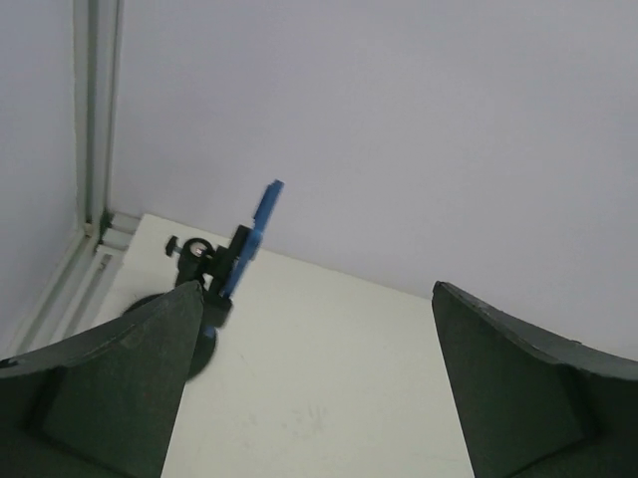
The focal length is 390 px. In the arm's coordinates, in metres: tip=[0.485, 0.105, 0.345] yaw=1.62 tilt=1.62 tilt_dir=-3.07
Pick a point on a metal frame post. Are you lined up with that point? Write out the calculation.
Metal frame post: pixel (95, 119)
Where the gripper would land if it went straight down: (172, 476)
Gap right in the image ≈ -0.186 m
Gap up in the image ≈ 0.315 m
Image right, in the arm's axes = (cos(yaw), sin(yaw)) = (cos(1.62), sin(1.62)) = (-0.049, 0.999)
Image up, in the arm's axes = (-sin(yaw), cos(yaw)) = (-0.999, -0.049)
Move = gap right * image right + gap up * image up = -0.186 * (-0.049, 0.999) + 0.315 * (-0.999, -0.049) = (-0.306, -0.201) m
Target = tip + move = (0.485, 0.105) + (-0.306, -0.201) = (0.179, -0.096) m
Distance to move = sqrt((-0.306)^2 + (-0.201)^2) = 0.366 m
Lined up (within 0.02 m)? 0.366 >= 0.02, so no
